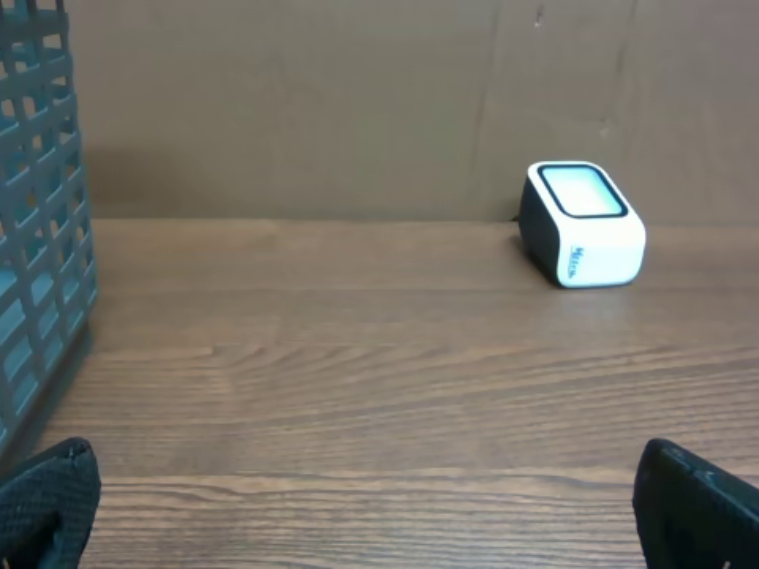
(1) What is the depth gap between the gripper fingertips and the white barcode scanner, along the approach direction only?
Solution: 14.9 inches.
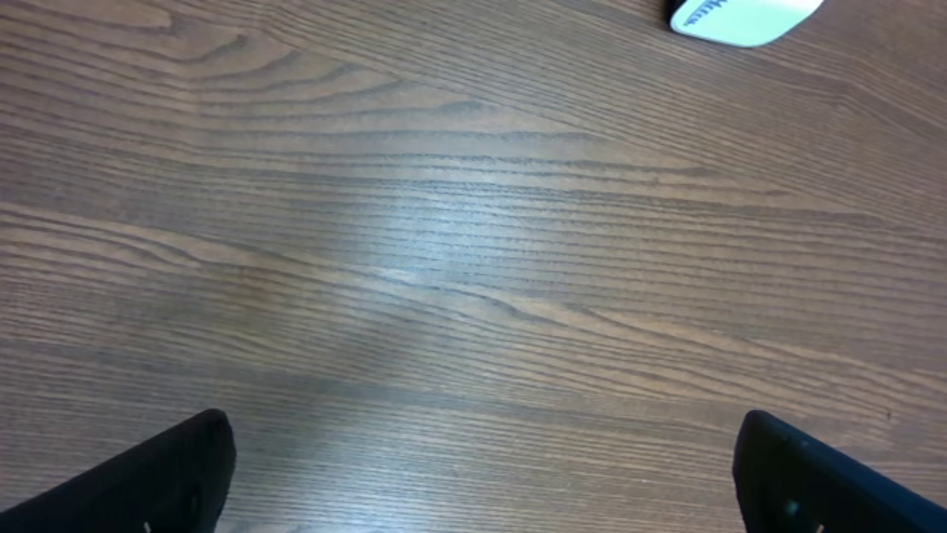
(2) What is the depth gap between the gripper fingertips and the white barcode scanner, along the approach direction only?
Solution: 11.8 inches.
